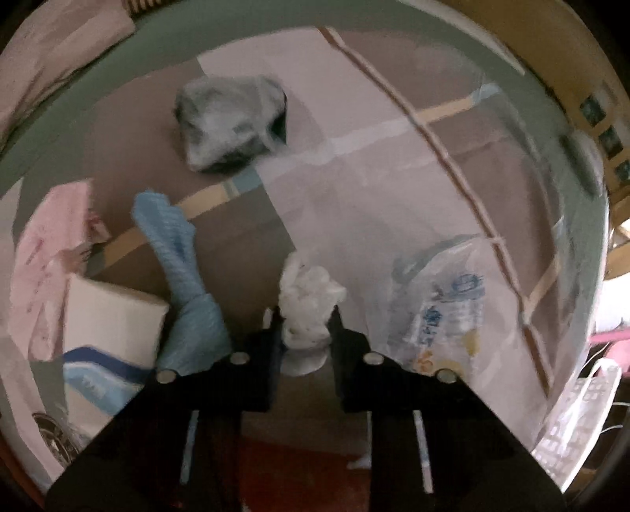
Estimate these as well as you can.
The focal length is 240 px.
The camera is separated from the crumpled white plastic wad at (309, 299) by 11.4 centimetres.
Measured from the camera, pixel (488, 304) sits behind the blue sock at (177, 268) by 3.2 centimetres.
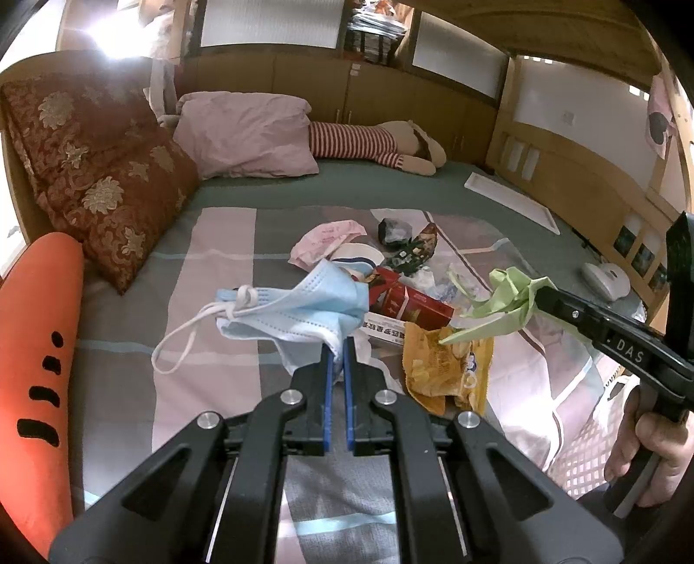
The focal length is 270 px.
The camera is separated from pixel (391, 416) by 6.9 centimetres.
